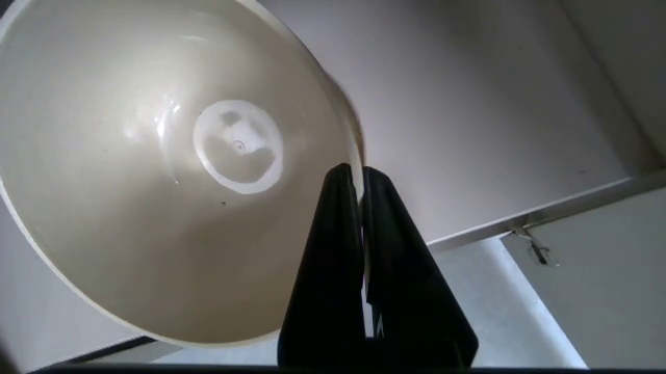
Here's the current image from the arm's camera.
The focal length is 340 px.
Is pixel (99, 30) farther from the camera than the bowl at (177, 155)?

no

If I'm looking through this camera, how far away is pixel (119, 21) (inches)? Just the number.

6.0

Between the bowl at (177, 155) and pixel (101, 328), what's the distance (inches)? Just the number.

5.6

